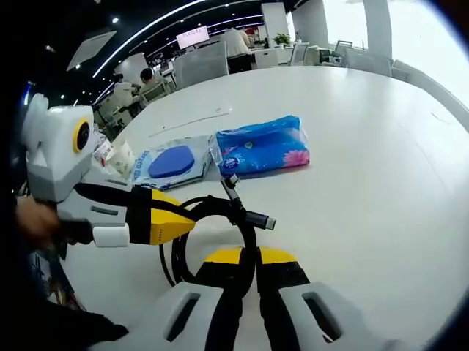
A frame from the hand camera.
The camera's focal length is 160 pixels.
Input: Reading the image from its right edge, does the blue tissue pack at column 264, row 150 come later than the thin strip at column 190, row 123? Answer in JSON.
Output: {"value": "no"}
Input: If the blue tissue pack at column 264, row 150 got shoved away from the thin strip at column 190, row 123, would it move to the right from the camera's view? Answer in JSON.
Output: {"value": "yes"}
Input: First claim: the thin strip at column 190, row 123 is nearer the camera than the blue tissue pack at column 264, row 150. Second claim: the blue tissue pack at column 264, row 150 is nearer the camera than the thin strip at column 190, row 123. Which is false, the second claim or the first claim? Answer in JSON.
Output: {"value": "the first claim"}
